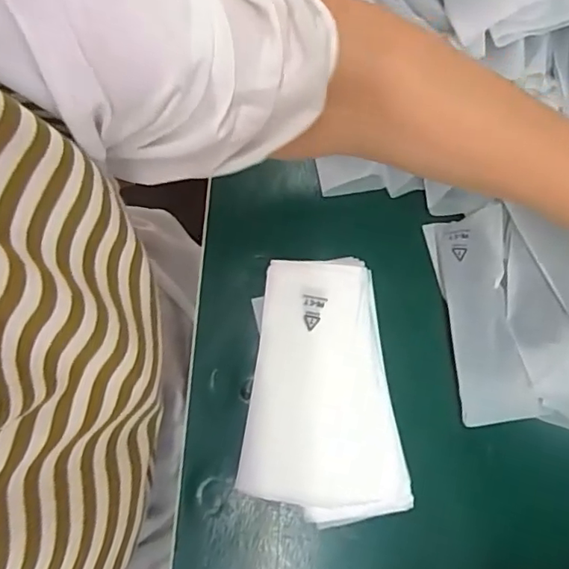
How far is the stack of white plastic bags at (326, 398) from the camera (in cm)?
40.2
